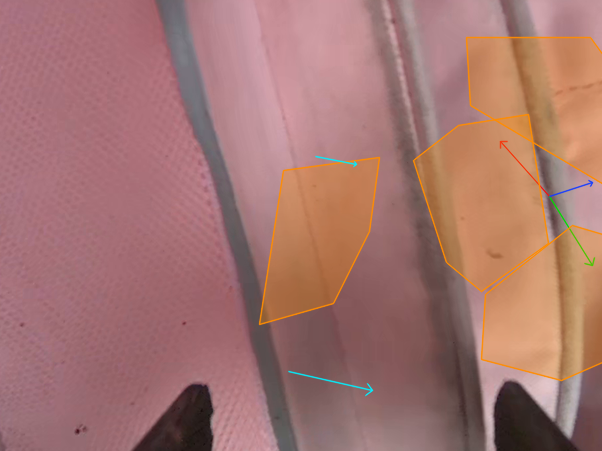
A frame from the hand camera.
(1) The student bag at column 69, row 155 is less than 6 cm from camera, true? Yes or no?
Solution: no
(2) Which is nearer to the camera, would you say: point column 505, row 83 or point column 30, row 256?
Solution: point column 505, row 83
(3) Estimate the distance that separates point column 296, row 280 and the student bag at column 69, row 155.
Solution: 7.1 cm
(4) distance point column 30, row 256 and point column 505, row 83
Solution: 13.7 cm
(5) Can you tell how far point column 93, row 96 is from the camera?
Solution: 12.1 cm
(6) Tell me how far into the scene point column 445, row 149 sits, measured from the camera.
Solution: 10.0 cm
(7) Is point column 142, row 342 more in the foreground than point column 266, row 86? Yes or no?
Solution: no
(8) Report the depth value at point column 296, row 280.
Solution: 11.4 cm
